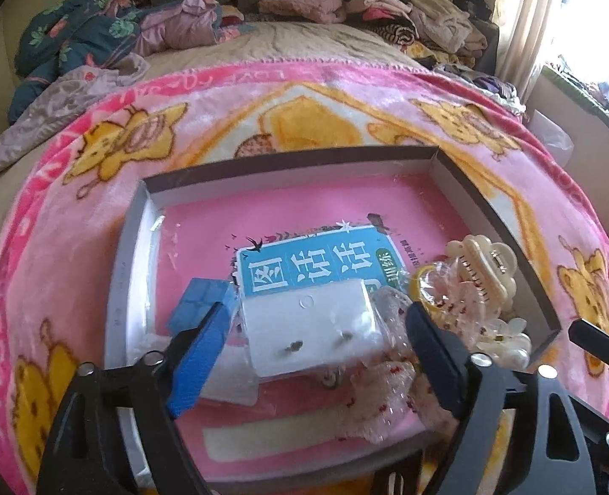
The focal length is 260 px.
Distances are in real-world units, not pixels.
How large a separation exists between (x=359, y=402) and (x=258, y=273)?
0.111 m

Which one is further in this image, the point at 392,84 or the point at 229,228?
the point at 392,84

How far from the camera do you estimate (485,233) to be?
0.204m

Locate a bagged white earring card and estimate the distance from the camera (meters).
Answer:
[312, 334], 0.121 meters

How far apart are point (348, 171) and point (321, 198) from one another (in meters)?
0.039

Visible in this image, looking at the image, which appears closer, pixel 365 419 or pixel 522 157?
pixel 365 419

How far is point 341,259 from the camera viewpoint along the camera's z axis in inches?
7.61

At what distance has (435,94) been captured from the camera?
44.7 centimetres

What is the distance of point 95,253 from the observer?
186 millimetres

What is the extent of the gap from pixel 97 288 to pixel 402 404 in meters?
0.235

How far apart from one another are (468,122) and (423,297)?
0.420 m

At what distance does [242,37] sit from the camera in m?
0.778

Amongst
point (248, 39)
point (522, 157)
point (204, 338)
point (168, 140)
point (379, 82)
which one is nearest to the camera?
point (204, 338)

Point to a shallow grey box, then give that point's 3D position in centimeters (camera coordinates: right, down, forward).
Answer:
[291, 160], at (-1.2, -7.7, 22.3)

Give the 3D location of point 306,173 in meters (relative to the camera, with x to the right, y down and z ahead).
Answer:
(0.001, -0.068, 0.234)

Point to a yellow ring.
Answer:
[420,277]

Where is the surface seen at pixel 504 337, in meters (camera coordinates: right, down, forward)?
(0.124, 0.058, 0.120)

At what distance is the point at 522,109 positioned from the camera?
0.829 meters

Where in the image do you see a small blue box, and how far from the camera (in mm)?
[202, 300], 141 mm

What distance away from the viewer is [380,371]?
0.118 meters

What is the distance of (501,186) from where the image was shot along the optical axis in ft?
0.889
